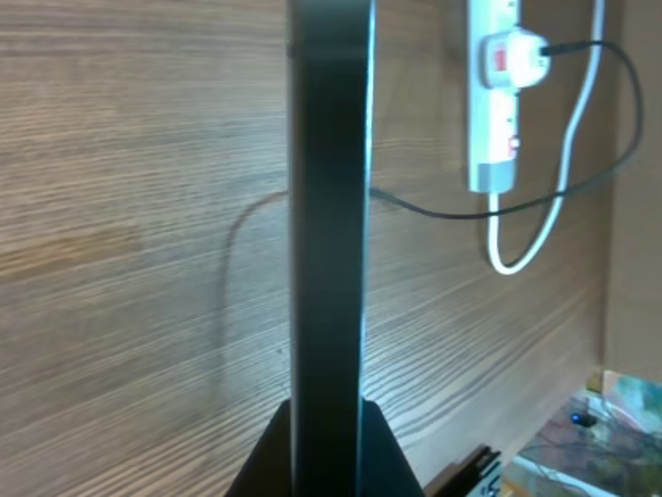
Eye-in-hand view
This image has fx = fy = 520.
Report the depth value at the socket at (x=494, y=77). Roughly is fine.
0.46 m.

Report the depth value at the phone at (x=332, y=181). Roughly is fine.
0.06 m.

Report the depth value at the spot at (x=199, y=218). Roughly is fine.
0.32 m.

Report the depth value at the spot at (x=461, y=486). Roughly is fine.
0.56 m.

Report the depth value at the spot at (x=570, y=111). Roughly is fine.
0.66 m.

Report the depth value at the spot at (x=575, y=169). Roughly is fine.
0.69 m.

